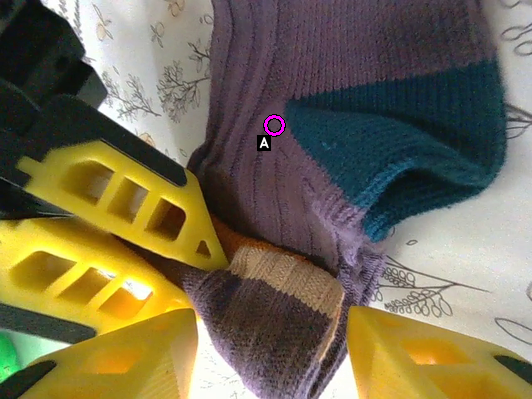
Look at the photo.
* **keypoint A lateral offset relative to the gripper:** 0.1 cm right
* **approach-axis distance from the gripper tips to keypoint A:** 2.8 cm
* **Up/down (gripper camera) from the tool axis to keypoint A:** up
